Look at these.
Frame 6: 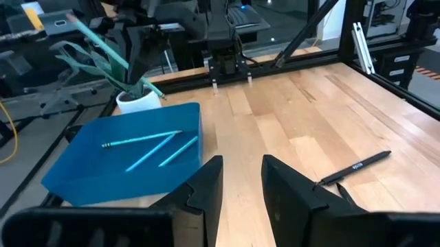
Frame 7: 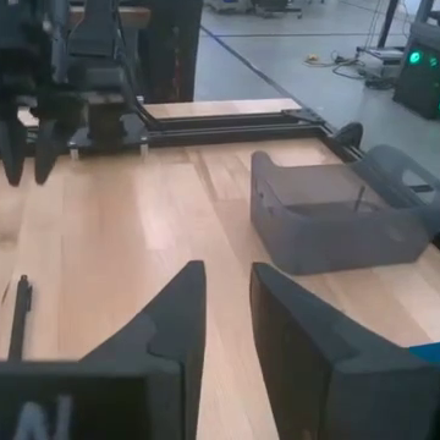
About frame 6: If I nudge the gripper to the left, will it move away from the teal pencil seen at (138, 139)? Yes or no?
No

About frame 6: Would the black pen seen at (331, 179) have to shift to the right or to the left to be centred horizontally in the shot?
Left

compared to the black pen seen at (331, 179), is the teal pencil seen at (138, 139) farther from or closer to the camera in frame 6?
Farther

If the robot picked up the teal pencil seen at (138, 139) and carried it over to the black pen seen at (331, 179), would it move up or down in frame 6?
Down

